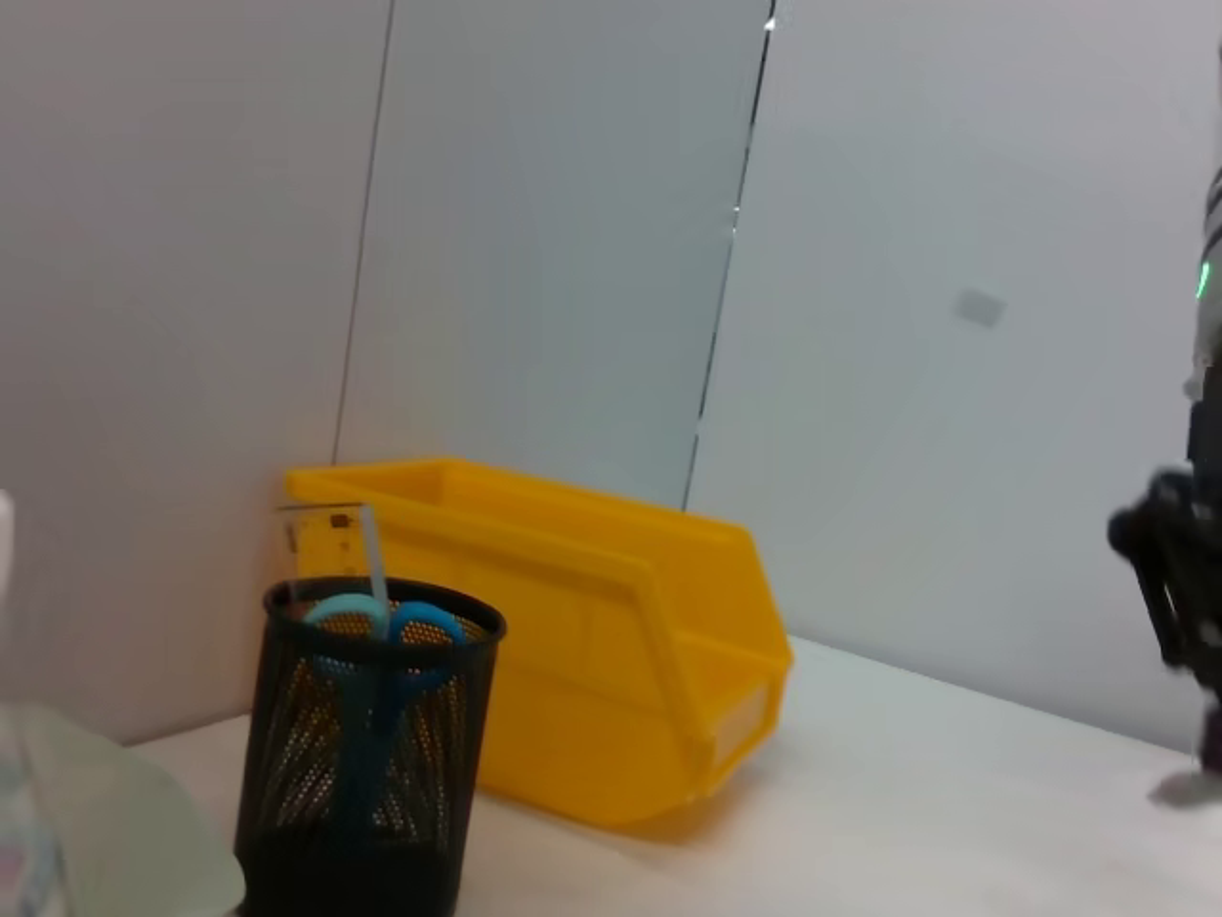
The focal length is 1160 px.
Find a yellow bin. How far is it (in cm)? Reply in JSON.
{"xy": [575, 640], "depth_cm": 48.3}
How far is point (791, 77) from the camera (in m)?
0.878
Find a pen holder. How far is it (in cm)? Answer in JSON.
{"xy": [365, 767], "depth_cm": 37.1}
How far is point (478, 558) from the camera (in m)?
0.497
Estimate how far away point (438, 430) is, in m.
0.649
